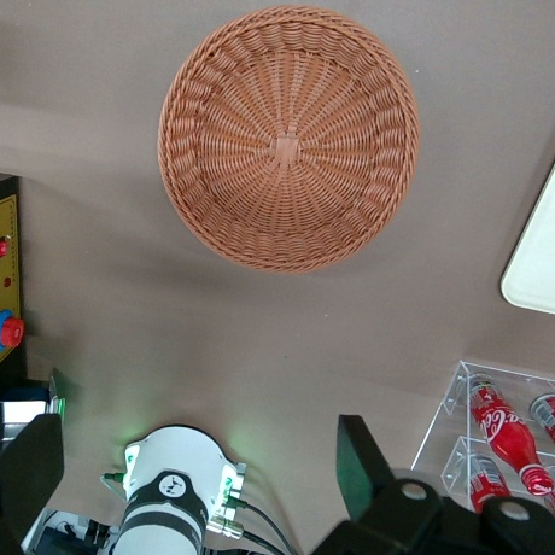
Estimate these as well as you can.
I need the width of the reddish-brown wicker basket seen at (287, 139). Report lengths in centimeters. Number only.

29.0

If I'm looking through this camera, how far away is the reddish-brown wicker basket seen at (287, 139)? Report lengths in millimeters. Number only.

568

